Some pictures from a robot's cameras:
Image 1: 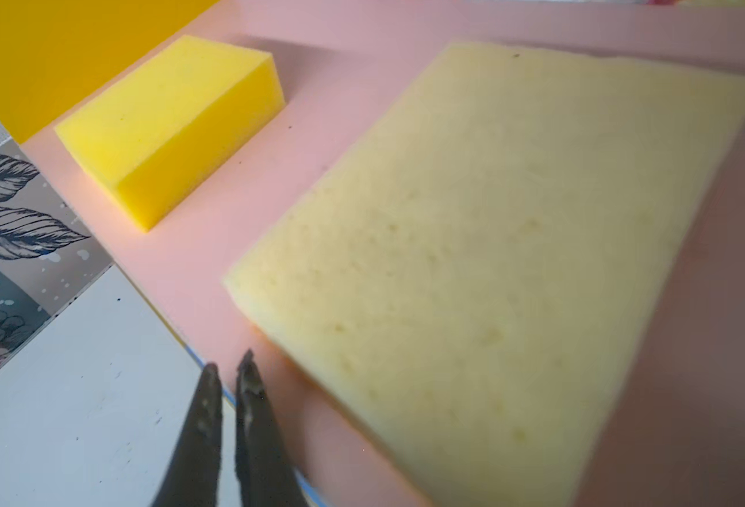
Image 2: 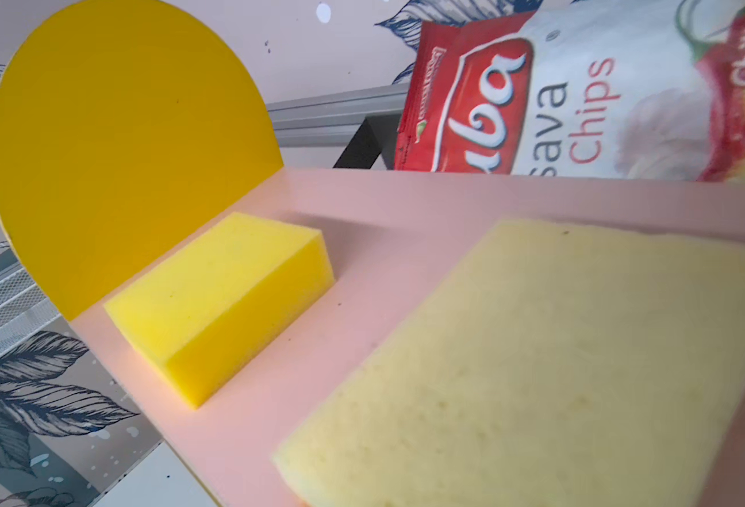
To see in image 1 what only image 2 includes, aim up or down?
up
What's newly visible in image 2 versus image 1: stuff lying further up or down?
up
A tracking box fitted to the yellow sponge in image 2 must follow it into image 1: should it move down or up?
up
